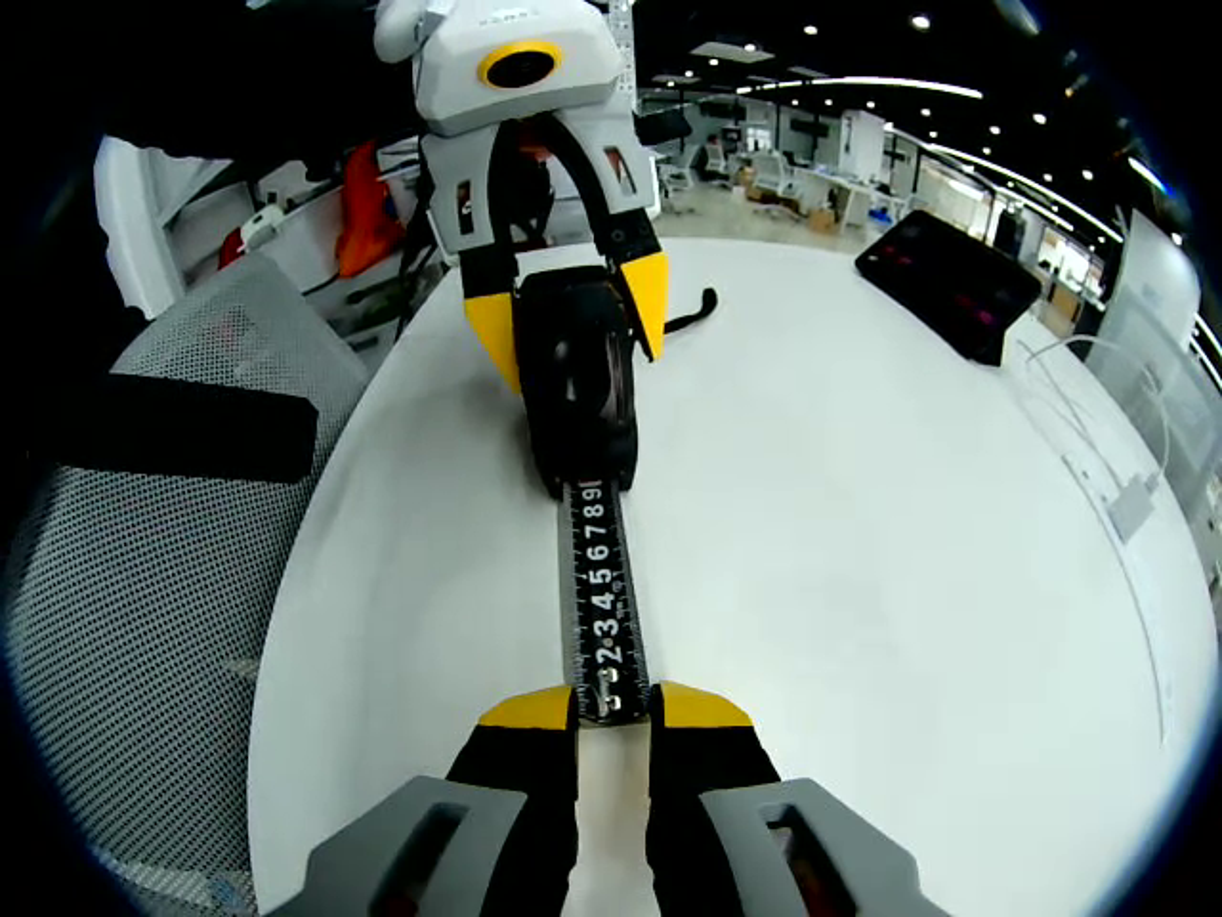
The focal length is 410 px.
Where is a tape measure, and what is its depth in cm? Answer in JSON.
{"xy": [608, 673], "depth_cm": 11.8}
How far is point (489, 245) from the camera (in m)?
0.147
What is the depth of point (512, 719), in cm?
7.9
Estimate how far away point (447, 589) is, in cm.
15.2
